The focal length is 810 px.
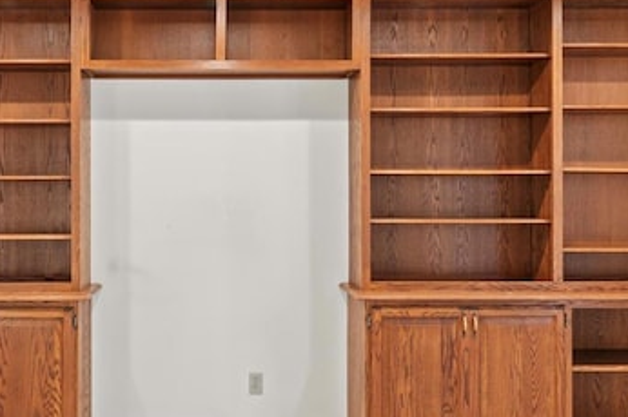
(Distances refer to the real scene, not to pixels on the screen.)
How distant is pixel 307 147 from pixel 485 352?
4.17ft

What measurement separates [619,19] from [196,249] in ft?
7.66

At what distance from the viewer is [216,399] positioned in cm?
400

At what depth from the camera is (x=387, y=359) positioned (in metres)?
3.60

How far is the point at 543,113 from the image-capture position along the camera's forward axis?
12.5ft

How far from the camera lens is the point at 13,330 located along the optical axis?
11.1 feet

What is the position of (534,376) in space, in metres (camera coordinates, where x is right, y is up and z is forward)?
(0.95, -0.73, 3.67)

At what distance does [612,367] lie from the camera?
372 centimetres

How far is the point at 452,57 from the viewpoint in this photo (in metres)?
3.71

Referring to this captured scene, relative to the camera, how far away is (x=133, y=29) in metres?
3.82

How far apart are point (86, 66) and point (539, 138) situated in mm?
2121

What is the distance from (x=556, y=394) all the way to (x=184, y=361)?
1723 millimetres

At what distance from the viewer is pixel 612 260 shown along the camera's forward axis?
160 inches

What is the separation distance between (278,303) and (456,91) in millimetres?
1353

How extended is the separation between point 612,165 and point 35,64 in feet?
9.04

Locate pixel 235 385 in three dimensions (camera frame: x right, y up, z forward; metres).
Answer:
(-0.40, -0.88, 4.01)

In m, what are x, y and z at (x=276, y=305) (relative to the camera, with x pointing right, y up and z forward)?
(-0.19, -0.48, 4.03)

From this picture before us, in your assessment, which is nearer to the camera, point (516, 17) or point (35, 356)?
point (35, 356)

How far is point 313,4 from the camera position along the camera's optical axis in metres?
3.80
